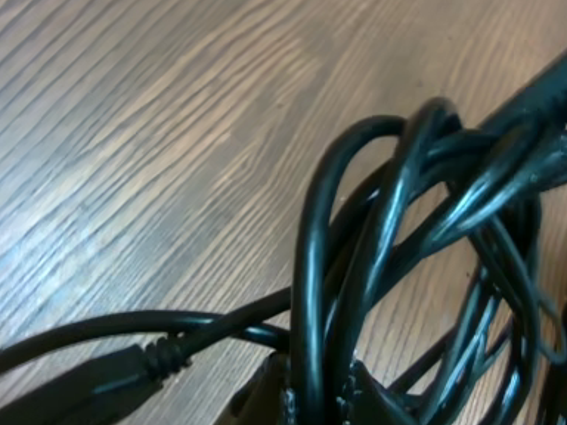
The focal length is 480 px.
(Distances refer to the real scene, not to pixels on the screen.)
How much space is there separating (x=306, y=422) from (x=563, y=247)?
0.421 meters

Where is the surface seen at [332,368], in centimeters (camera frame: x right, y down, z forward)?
(0.9, 2.8, 8.5)

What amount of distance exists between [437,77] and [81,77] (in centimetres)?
28.1

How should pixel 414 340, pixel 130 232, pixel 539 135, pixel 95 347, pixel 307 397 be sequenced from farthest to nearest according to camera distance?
pixel 414 340 > pixel 130 232 > pixel 95 347 > pixel 539 135 > pixel 307 397

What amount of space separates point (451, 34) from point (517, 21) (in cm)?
10.9

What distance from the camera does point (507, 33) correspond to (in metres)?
0.468

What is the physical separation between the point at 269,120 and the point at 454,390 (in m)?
0.240

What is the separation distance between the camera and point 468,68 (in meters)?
0.428

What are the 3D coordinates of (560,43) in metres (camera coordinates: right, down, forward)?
(0.307, -0.188, 0.504)

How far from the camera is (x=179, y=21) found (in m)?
0.320

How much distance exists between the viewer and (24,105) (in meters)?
0.270

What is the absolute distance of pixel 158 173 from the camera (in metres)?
0.289

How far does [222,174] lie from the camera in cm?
30.4

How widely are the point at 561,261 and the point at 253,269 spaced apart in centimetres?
29.1

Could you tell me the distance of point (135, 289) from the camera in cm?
26.7

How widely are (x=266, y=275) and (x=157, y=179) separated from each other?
8.6 cm

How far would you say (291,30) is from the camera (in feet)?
1.170

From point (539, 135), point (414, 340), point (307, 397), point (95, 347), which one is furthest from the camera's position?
point (414, 340)

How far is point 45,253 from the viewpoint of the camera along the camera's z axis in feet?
0.834

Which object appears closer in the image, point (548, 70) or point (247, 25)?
point (548, 70)

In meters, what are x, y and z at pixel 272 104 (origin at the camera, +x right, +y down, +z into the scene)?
(-0.007, -0.075, 0.333)

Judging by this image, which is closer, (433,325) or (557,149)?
(557,149)

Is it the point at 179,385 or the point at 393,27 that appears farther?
the point at 393,27
